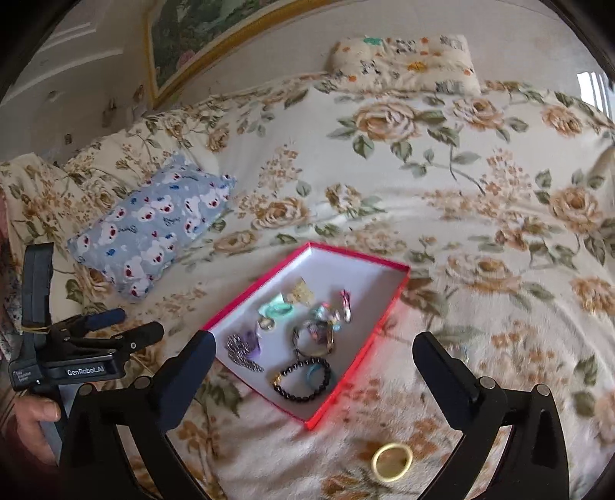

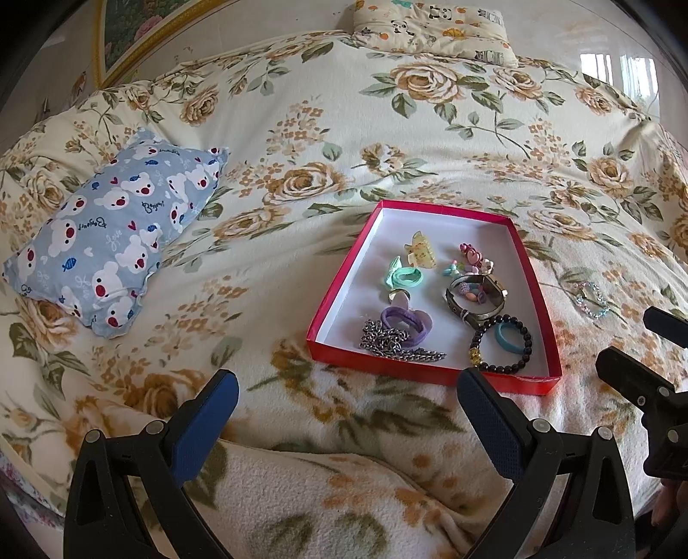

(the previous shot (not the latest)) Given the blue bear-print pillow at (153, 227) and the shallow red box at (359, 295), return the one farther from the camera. blue bear-print pillow
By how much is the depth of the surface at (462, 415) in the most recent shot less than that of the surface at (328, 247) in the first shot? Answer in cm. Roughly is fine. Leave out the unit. 28
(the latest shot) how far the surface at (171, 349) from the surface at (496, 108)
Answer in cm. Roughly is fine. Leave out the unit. 81
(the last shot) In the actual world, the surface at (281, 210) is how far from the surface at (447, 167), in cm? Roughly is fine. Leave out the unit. 39
